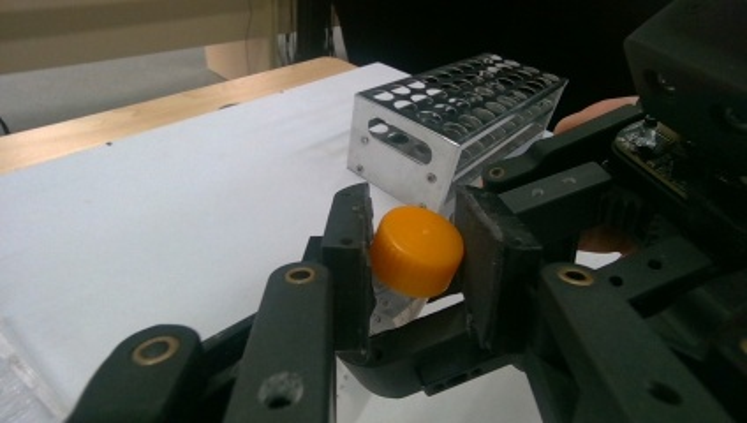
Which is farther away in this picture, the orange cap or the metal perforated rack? the metal perforated rack
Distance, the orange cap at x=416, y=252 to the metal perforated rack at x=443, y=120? 225 millimetres
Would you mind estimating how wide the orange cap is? 21 millimetres
